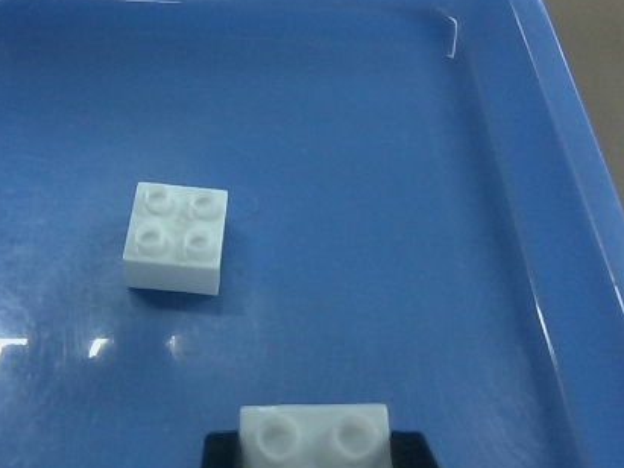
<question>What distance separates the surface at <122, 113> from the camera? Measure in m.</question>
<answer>0.284 meters</answer>
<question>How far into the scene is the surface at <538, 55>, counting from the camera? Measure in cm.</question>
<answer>28.7 centimeters</answer>
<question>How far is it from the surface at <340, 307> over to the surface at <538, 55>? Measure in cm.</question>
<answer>13.3 centimeters</answer>
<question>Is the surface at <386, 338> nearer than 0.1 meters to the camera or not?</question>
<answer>no</answer>
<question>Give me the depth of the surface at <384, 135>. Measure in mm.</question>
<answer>294 millimeters</answer>
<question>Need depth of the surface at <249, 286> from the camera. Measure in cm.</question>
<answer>24.7 centimeters</answer>
